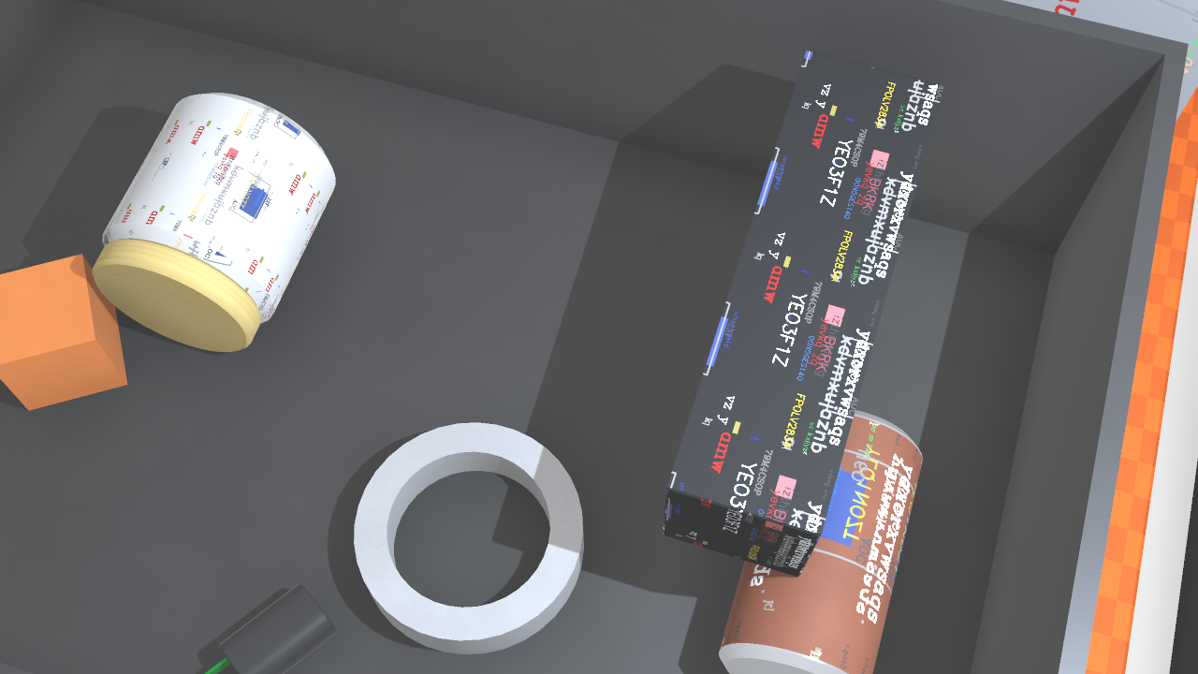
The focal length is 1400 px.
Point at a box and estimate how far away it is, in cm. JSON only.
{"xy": [801, 316], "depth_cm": 56.1}
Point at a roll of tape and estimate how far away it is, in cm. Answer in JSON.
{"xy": [441, 462], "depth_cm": 67.0}
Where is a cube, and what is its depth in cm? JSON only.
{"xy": [57, 334], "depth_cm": 66.8}
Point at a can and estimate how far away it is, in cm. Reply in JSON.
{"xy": [837, 573], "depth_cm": 59.4}
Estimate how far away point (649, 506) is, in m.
0.678
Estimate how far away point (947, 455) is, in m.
0.689
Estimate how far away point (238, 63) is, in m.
0.805
